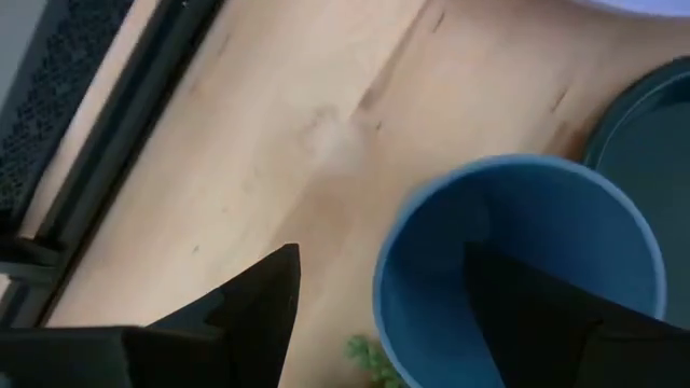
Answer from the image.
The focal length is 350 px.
is the spot at (339, 305) closer than 10 inches to the camera
Answer yes or no.
Yes
Quick one: depth of the spot at (608, 164)?
About 7.7 inches
Depth of the spot at (602, 170) from the viewer?
About 7.7 inches
